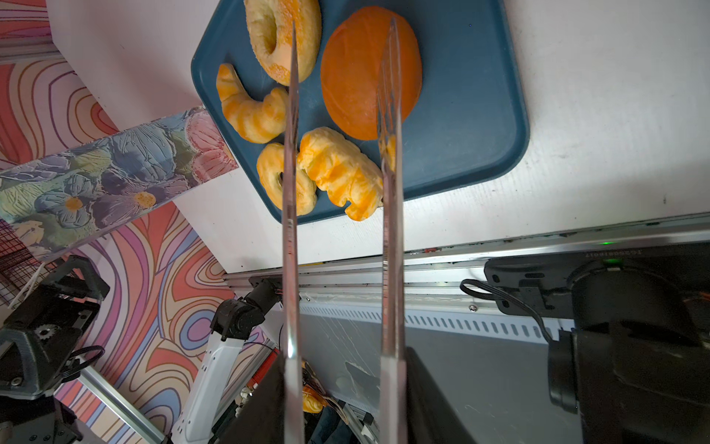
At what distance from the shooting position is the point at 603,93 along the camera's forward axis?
17.1 cm

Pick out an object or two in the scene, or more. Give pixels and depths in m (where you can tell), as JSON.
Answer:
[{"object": "tong blades", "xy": [291, 191]}, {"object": "bun", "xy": [357, 73], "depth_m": 0.208}]

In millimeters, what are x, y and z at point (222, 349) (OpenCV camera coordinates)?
(-258, 251, 528)

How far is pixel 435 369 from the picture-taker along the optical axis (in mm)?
442

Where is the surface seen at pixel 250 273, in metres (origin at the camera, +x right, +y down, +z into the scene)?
(-0.259, 0.133, 0.697)

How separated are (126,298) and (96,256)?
125 mm

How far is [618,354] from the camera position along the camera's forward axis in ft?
0.442

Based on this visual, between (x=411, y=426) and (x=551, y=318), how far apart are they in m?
0.142

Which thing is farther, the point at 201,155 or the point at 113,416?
the point at 113,416

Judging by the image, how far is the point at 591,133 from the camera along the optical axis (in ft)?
0.604

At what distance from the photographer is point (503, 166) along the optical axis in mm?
218

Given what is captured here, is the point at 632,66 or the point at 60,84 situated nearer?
the point at 632,66

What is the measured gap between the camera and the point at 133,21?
0.411 metres

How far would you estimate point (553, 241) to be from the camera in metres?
0.228

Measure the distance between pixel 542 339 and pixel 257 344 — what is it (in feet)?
3.052

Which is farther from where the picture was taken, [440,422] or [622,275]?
[622,275]

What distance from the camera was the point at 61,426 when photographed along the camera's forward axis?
0.338 m

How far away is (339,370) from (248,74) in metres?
0.682
